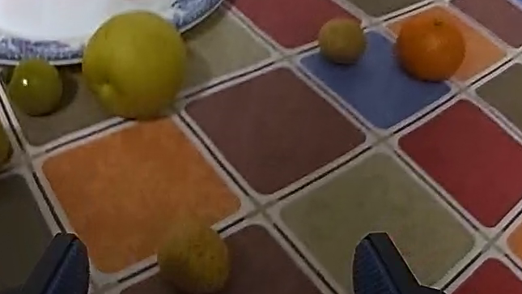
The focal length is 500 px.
If a hand at the photo's centre retreats from the lone orange located at x=430, y=47, does it go right or left? Return JSON.
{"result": "left"}

From the camera, which is not to the left of the other, the big yellow-green pear-like fruit located at x=135, y=65 or the lone orange located at x=430, y=47? Return JSON.
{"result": "the lone orange"}

To crop the small yellowish fruit located at x=194, y=259 out of the photo while keeping the lone orange located at x=430, y=47, which edge should you trim from: top or bottom? Return JSON.
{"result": "bottom"}

Two claims: the small yellowish fruit located at x=194, y=259 is to the left of the small brownish fruit located at x=341, y=40, or the small yellowish fruit located at x=194, y=259 is to the right of the small brownish fruit located at x=341, y=40, from the camera's view. Which direction appears in the false claim: left or right? Return JSON.
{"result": "right"}

If both were identical tools, which would look larger to this wrist camera, the lone orange located at x=430, y=47 or the small yellowish fruit located at x=194, y=259? Return JSON.
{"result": "the small yellowish fruit"}

If the small brownish fruit located at x=341, y=40 and the small yellowish fruit located at x=194, y=259 were packed into a tray keeping their left-to-right order from the photo, which end would the small brownish fruit located at x=341, y=40 go in, right or left? Return JSON.
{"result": "right"}

